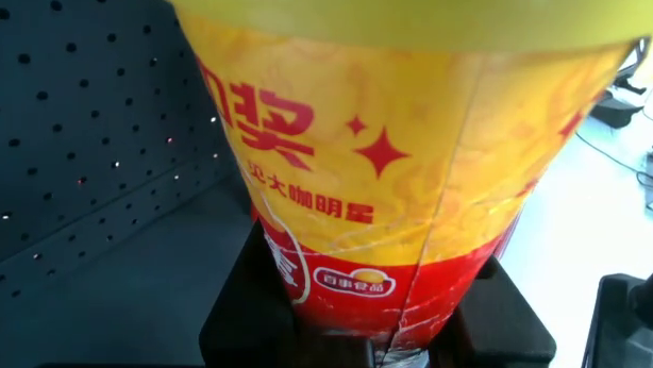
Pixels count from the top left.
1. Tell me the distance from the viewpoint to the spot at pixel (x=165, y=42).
254 mm.
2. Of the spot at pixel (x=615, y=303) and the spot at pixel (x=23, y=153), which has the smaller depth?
The spot at pixel (x=23, y=153).
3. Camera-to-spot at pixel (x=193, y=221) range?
360 mm.
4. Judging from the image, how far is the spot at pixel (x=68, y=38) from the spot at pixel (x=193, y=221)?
201 mm.
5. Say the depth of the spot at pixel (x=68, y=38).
203 mm.
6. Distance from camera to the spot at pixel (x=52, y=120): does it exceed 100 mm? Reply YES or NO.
YES.
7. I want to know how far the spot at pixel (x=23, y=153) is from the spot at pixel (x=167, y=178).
122 mm.
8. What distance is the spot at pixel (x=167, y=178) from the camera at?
333 mm.
